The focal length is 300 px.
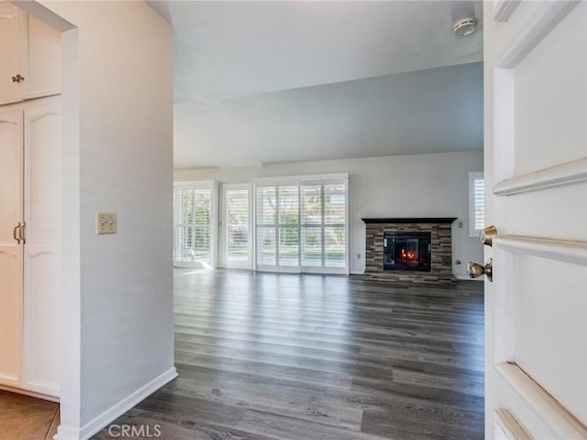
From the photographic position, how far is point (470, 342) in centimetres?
267

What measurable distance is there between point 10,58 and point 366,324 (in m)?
3.51

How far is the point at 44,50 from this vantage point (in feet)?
5.87

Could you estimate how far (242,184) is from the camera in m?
7.34

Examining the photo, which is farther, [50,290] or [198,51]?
[198,51]

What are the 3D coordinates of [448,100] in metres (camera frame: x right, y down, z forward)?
(2.26, -1.74, 4.35)

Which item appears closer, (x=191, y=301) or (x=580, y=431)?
(x=580, y=431)

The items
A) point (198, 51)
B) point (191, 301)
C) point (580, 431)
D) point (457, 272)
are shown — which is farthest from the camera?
point (457, 272)

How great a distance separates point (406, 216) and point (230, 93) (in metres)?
4.37

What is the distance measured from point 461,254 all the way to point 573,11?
617cm

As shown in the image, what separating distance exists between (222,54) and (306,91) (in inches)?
78.4

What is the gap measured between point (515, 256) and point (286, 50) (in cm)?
235

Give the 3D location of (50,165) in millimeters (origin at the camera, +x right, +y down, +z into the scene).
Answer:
(-1395, -312, 1785)

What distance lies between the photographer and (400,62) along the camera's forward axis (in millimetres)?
2546

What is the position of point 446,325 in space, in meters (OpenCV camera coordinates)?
(1.62, 1.11, 3.13)

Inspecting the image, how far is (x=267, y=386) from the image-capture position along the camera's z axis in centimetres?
202

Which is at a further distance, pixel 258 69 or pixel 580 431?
pixel 258 69

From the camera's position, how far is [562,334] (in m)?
0.47

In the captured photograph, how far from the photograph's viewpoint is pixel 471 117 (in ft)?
15.4

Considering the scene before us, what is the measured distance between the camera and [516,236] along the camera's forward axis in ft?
1.91

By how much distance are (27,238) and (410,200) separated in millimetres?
5881

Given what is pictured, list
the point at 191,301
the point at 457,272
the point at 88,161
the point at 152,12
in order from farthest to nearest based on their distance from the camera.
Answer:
the point at 457,272 → the point at 191,301 → the point at 152,12 → the point at 88,161

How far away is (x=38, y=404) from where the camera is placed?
1.87 meters
